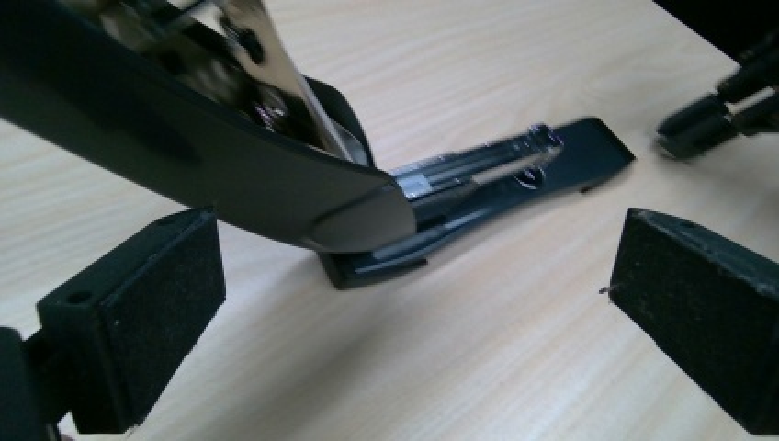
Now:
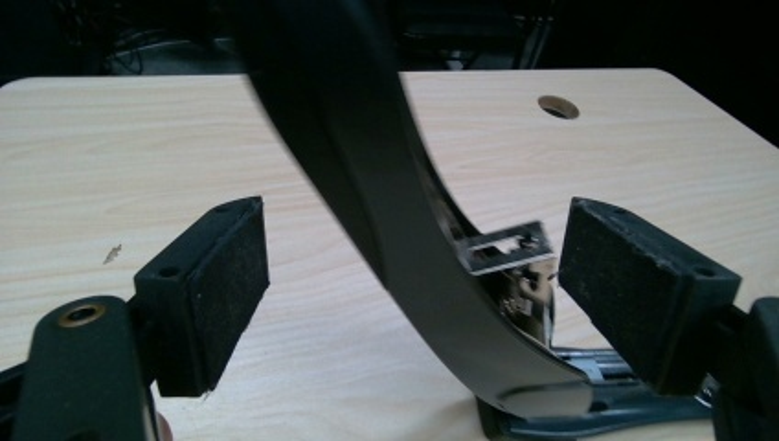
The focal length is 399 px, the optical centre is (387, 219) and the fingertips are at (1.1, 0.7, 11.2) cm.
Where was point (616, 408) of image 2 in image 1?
[456, 218]
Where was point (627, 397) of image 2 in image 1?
[460, 202]
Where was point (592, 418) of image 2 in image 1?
[437, 233]
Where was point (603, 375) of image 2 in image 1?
[431, 185]
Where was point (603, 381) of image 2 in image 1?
[431, 190]
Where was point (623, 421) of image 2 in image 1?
[465, 228]
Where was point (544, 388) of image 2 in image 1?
[352, 205]
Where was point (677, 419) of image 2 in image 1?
[506, 208]
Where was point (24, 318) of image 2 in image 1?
out of view
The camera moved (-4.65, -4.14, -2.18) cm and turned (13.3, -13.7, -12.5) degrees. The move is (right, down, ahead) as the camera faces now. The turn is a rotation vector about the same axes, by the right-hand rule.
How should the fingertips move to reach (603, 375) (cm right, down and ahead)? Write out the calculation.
In image 1: (431, 185)
Lens distortion: small
Without the rotation = (431, 185) rotated by (-13.3, 13.7, 12.5) degrees = (529, 301)
Disparity in x = 529 - 603 = -74 px
Pixels from centre = 529 - 387 = 142 px
Depth = (focal length * move right - pixels from centre * move ahead) / disparity = (399 * (-4.65) - 142 * (-2.18)) / (-74) = (-1855.35 - (-309.56)) / (-74) = -1545.79 / (-74) = 20.9 cm
Right of the camera: about 11.4 cm
Down from the camera: about 8.3 cm
Offset = (right, down, depth) - fingertips = (11.4, 8.3, 20.9) - (1.1, 0.7, 11.2) = (10.3, 7.6, 9.7) cm
Would closing now pinch that exact spot? no
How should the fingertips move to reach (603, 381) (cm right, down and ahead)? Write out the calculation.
In image 1: (431, 190)
Lens distortion: small
Without the rotation = (431, 190) rotated by (-13.3, 13.7, 12.5) degrees = (528, 306)
Disparity in x = 528 - 603 = -75 px
Pixels from centre = 528 - 387 = 141 px
Depth = (focal length * move right - pixels from centre * move ahead) / disparity = (399 * (-4.65) - 141 * (-2.18)) / (-75) = (-1855.35 - (-307.38)) / (-75) = -1547.97 / (-75) = 20.6 cm
Right of the camera = (x - centre x) * depth / focal length = (603 - 387) * 20.6 / 399 = 11.2 cm
Down from the camera = (y - centre y) * depth / focal length = (381 - 219) * 20.6 / 399 = 8.4 cm
Offset = (right, down, depth) - fingertips = (11.2, 8.4, 20.6) - (1.1, 0.7, 11.2) = (10.1, 7.7, 9.4) cm
Would closing now pinch that exact spot? no
